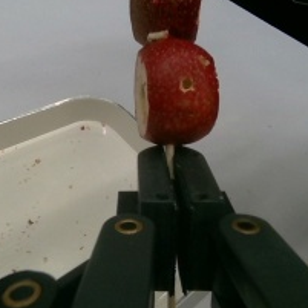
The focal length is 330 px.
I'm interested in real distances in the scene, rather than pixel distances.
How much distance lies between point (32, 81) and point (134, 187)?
13.2 centimetres

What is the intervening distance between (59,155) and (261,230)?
0.569ft

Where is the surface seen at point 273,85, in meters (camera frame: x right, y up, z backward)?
(0.128, 0.074, -0.366)

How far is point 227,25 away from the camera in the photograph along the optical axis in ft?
1.495

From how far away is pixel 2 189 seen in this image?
19.1 cm

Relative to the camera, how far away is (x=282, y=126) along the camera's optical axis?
313mm

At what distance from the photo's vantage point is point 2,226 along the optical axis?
0.574 feet

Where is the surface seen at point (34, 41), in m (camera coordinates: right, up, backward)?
(-0.116, 0.108, -0.313)

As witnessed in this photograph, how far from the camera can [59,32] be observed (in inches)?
13.25

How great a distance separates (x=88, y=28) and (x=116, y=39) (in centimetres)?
3.5

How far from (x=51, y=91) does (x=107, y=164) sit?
0.091 m

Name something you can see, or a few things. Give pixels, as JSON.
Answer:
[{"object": "skewer", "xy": [166, 152]}]

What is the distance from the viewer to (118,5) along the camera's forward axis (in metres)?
0.421

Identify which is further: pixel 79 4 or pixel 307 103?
pixel 79 4

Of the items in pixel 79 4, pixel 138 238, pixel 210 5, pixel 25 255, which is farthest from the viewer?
pixel 210 5

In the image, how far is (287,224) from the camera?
231 mm

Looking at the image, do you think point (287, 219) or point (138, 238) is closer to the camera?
point (138, 238)

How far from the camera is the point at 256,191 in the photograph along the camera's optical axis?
0.246 m
